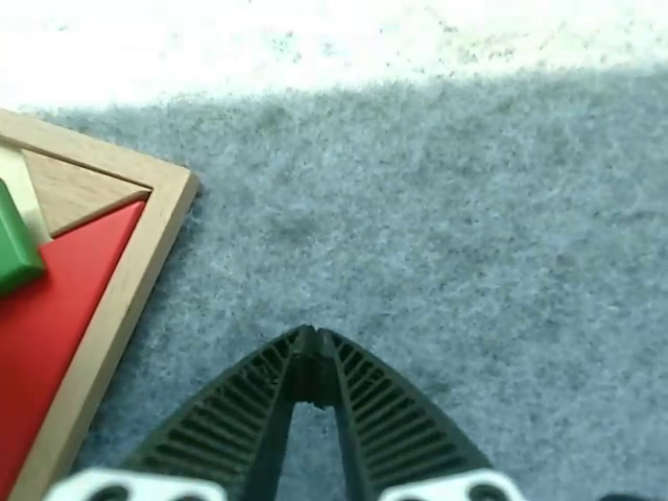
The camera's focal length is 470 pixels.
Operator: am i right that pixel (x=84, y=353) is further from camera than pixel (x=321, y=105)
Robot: No.
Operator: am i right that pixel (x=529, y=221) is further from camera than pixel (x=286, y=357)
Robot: Yes.
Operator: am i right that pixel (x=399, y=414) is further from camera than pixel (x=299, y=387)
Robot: No.
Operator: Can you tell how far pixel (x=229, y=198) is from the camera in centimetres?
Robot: 15.8 cm or so.
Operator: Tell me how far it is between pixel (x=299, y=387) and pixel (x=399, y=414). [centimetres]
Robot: The distance is about 3.0 cm.
